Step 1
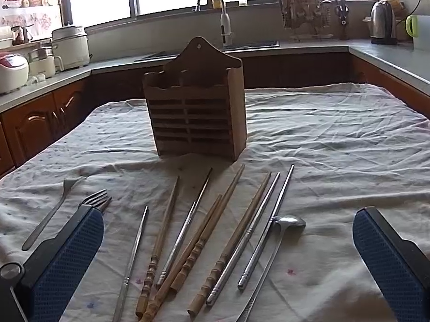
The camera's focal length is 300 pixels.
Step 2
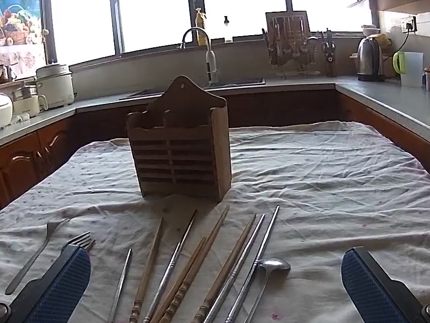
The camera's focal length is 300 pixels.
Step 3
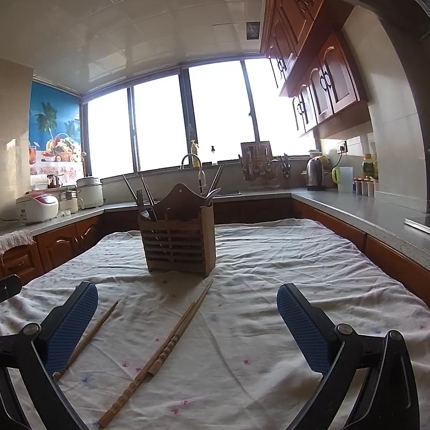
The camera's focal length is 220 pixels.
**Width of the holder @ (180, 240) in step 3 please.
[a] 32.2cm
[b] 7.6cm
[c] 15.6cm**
c

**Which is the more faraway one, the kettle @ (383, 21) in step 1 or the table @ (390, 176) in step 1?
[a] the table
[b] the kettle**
b

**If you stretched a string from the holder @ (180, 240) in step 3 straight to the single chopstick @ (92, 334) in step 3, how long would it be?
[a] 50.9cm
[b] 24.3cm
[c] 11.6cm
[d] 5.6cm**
b

